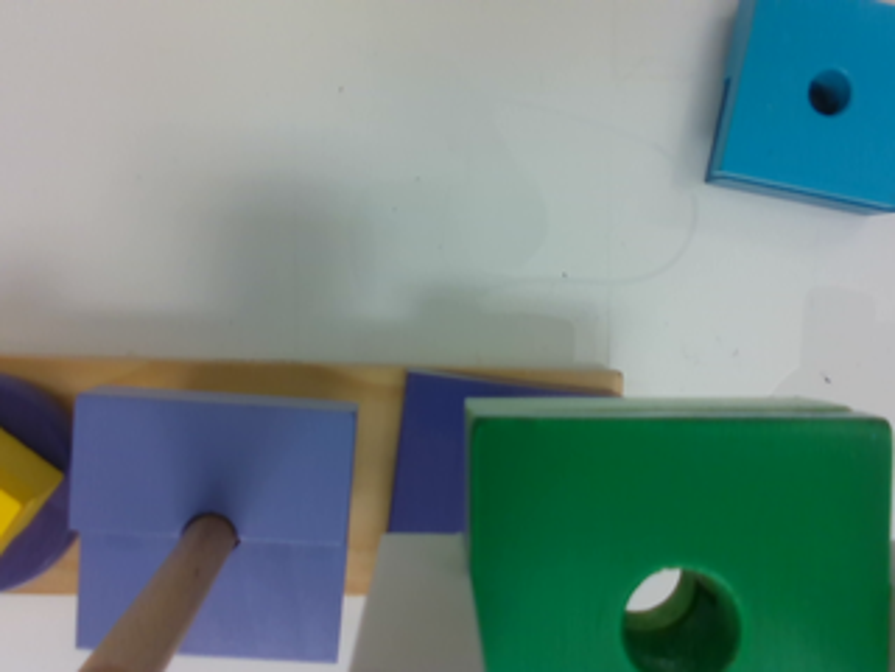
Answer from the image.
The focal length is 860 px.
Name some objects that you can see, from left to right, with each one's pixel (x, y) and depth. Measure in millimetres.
- yellow block: [29, 480], 271 mm
- purple block: [29, 413], 288 mm
- blue block: [146, 463], 240 mm
- purple block: [267, 600], 252 mm
- purple block: [429, 480], 299 mm
- blue block: [809, 93], 325 mm

